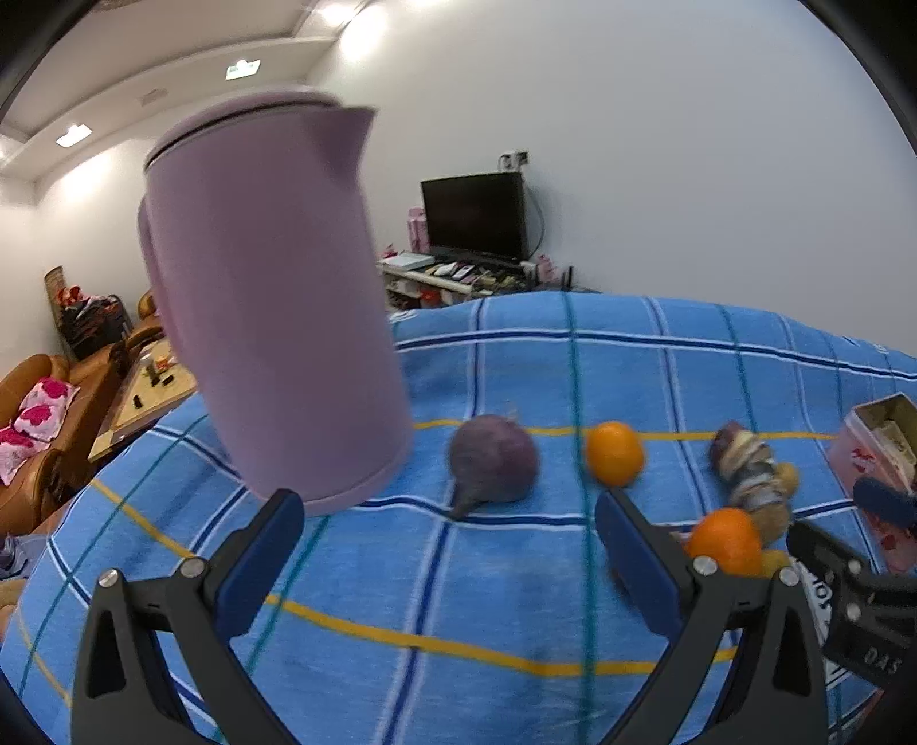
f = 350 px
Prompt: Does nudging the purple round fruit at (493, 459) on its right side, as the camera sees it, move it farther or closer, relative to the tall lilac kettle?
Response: Closer.

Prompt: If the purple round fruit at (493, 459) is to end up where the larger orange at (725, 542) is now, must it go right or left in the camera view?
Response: Right.

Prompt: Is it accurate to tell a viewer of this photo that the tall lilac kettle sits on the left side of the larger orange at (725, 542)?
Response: Yes.

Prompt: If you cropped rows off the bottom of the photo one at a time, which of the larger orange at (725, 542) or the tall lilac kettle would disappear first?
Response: The larger orange.

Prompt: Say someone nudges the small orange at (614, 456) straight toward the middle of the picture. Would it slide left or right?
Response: Left.

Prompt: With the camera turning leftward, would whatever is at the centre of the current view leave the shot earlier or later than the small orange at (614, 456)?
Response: Later.

